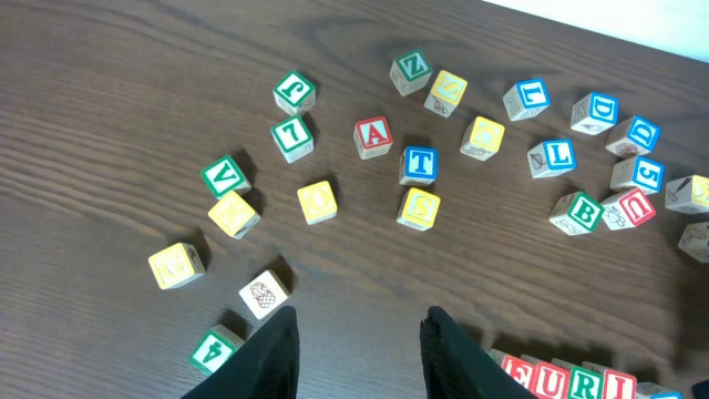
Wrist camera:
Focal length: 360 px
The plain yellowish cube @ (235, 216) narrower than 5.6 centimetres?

yes

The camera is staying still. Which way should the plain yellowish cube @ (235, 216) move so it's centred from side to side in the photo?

right

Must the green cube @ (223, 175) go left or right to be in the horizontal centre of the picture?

right

